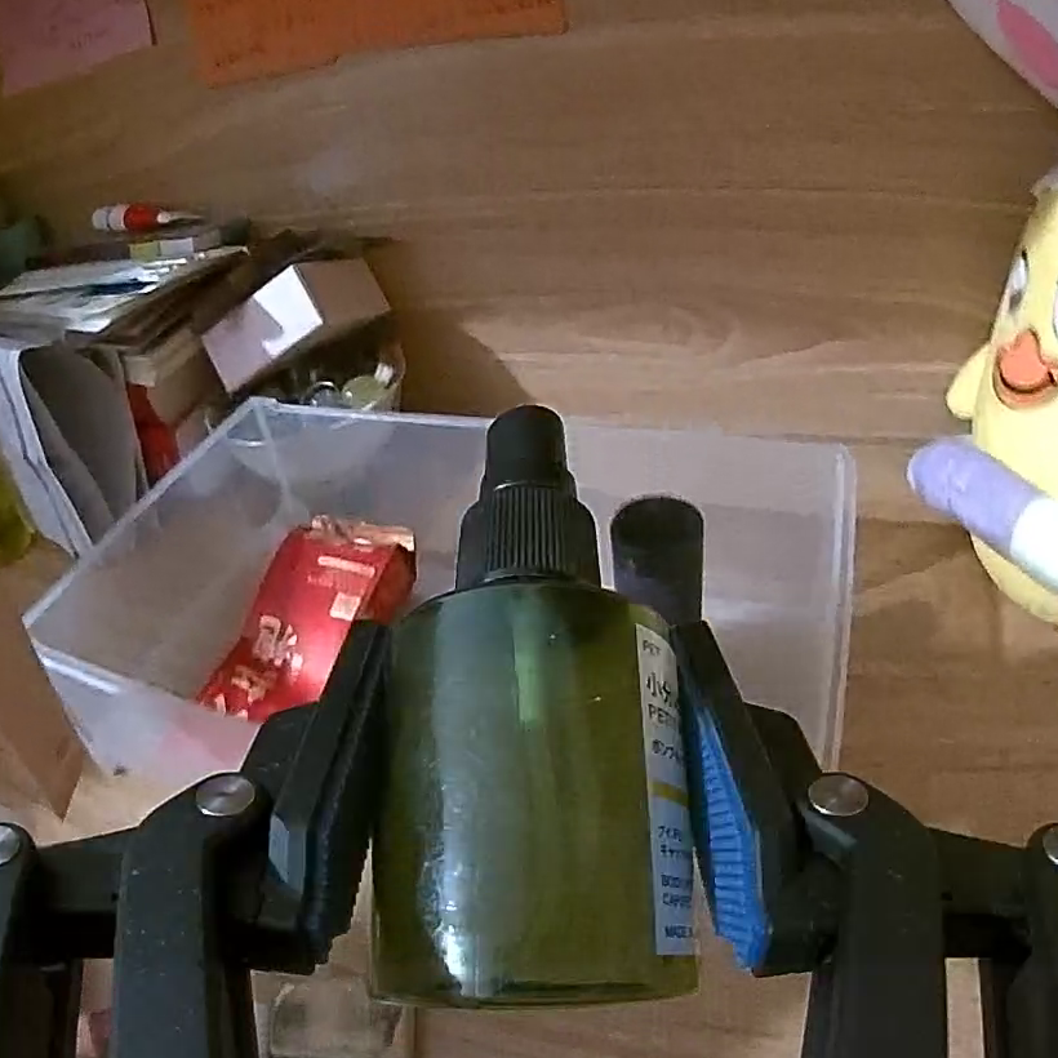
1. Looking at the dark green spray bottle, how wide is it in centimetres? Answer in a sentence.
I'd say 3.7 centimetres.
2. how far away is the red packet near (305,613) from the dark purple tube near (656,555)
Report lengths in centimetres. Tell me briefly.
About 16.1 centimetres apart.
